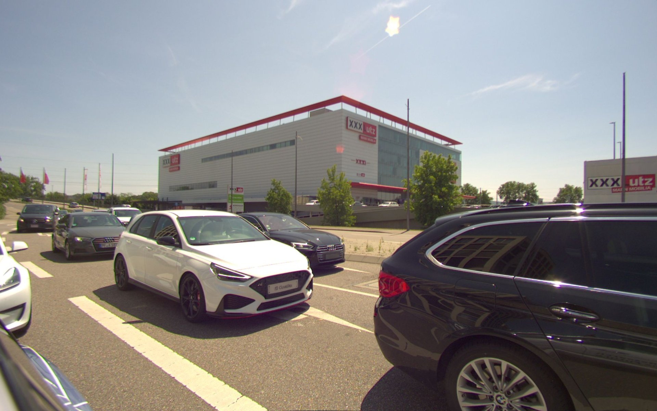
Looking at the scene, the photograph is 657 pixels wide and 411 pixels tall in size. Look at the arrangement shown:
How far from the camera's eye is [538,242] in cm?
204

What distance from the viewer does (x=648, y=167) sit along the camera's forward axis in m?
27.4

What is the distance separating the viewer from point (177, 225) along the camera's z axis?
511 cm

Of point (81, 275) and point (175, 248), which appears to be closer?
point (175, 248)

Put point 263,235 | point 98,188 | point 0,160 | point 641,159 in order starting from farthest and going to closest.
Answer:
point 98,188
point 0,160
point 641,159
point 263,235

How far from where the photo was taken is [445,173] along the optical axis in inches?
1330

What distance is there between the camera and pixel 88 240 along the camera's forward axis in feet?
32.2

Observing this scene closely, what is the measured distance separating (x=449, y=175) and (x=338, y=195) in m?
13.6

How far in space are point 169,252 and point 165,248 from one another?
0.10 metres

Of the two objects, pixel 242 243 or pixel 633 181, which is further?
pixel 633 181

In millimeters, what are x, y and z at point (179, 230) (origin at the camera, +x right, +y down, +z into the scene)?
(-2124, 376, 5028)

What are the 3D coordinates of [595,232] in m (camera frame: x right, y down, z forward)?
(1.51, 0.15, 1.90)

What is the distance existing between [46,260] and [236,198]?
46.7 meters

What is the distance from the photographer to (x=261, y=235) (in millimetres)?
5954

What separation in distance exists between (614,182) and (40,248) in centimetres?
3927

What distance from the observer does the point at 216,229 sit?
6190 millimetres

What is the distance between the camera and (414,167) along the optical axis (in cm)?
3403

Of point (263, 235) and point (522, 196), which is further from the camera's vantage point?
point (263, 235)

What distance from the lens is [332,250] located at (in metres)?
7.72

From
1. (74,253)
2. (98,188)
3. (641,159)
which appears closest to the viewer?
(74,253)

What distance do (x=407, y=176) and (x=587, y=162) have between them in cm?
1589

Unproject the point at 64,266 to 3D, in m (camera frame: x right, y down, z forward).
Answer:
(-6.84, 1.60, 9.03)

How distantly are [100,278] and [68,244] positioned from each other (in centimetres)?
361
